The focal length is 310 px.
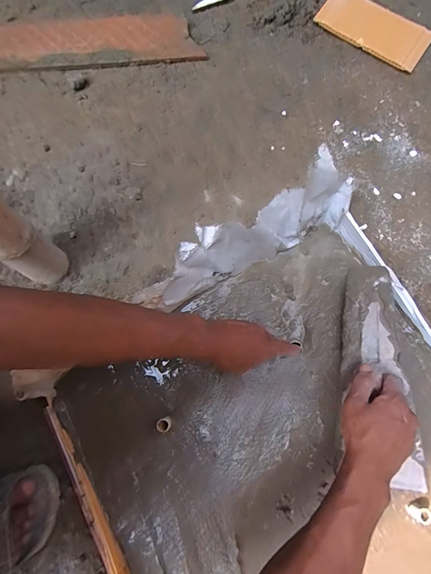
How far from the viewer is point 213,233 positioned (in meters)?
0.411

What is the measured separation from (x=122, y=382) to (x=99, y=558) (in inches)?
9.08

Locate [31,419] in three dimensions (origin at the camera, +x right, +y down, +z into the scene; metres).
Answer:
(-0.278, 0.202, 0.492)

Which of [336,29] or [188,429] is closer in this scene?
[188,429]

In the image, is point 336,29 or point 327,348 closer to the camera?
point 327,348

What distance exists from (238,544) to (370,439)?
0.852 feet

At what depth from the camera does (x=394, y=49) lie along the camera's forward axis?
576mm

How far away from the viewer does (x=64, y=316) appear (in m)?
0.262

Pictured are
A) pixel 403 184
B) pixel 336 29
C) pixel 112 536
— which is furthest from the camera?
pixel 336 29

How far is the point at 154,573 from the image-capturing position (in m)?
0.435

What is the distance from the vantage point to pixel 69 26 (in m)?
0.612

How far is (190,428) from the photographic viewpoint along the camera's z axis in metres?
0.471

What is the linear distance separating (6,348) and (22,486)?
1.023 feet

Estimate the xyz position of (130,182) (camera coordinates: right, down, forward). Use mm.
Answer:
(-147, -184, 554)

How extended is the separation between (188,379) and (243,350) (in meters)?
0.144

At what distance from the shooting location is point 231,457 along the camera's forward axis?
18.08 inches

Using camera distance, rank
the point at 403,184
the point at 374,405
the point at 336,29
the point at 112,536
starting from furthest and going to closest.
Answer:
the point at 336,29, the point at 403,184, the point at 112,536, the point at 374,405

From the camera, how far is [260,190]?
0.548 m

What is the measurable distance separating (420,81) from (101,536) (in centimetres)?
92.2

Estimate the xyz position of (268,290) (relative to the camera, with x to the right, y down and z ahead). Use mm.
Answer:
(90, 5, 510)

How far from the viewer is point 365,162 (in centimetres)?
54.7

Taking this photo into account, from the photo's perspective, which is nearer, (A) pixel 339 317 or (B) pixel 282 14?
(A) pixel 339 317

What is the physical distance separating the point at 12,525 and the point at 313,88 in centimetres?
83.6
